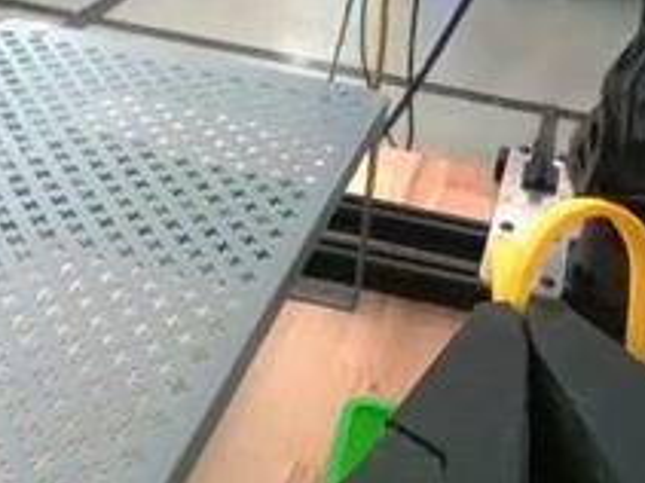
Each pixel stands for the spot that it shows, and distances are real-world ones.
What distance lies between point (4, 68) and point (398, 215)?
0.25 m

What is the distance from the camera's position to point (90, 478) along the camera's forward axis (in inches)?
11.05

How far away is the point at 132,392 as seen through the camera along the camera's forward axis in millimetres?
310

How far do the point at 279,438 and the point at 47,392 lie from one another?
0.20 metres

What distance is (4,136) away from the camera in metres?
0.44

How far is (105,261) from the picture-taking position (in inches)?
14.43

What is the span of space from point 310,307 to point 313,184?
164mm

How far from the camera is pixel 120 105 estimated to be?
0.47 metres

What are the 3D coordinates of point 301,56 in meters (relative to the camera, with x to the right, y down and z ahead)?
(-0.055, -0.528, 2.814)

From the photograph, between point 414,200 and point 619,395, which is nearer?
point 619,395

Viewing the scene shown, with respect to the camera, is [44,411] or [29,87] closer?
[44,411]

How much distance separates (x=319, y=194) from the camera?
0.42 meters

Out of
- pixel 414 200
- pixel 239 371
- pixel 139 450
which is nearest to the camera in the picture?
pixel 139 450

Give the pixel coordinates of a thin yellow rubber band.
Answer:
[579,261]

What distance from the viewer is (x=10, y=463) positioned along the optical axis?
0.28 m

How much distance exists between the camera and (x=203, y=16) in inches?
117.77

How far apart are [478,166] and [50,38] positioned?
0.31 m

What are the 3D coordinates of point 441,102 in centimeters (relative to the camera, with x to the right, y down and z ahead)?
(33.5, -38.8, 271.9)
